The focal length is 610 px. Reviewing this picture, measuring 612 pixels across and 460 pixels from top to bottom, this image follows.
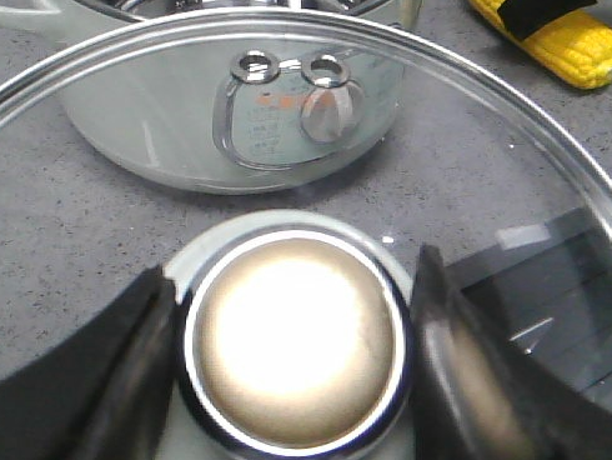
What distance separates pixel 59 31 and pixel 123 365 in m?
0.285

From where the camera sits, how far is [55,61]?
0.180 m

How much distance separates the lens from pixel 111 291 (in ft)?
1.159

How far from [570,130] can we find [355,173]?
0.574 feet

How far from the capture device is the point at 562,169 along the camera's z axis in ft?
0.630

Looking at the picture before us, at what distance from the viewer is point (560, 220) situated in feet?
1.333

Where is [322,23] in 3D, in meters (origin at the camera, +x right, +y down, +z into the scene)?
(0.006, -0.072, 0.207)

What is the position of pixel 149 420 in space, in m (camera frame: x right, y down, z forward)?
(-0.025, 0.030, 0.100)

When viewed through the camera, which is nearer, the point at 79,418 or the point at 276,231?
the point at 79,418

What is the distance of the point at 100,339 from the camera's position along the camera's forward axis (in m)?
0.090

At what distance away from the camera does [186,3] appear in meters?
0.467

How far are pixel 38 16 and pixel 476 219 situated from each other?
0.938 feet

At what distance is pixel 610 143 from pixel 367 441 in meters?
0.428

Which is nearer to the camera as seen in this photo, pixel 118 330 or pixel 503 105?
pixel 118 330

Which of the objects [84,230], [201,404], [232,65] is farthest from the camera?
[84,230]

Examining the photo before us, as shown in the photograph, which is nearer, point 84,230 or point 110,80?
point 110,80

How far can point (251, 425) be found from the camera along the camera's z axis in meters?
0.101

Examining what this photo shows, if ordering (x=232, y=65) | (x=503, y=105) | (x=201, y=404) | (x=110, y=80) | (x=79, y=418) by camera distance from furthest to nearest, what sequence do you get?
1. (x=110, y=80)
2. (x=232, y=65)
3. (x=503, y=105)
4. (x=201, y=404)
5. (x=79, y=418)

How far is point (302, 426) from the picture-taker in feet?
0.332

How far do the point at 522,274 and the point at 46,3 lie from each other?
31.5cm

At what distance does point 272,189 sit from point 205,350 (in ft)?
0.916

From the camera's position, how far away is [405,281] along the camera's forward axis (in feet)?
0.386

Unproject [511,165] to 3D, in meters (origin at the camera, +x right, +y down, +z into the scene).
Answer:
(0.147, -0.046, 0.436)
